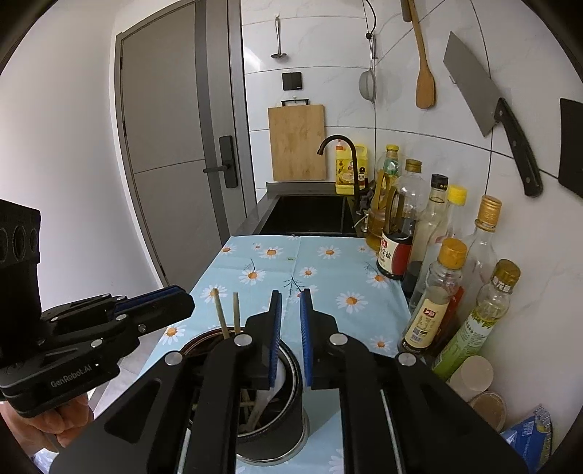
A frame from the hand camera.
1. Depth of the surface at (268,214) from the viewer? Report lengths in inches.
33.4 in
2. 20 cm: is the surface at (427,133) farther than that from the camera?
Yes
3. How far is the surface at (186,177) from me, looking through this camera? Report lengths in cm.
116.5 cm
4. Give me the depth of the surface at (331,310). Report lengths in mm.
406 mm
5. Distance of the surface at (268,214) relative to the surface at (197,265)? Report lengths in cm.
89.9 cm
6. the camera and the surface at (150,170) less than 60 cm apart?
No
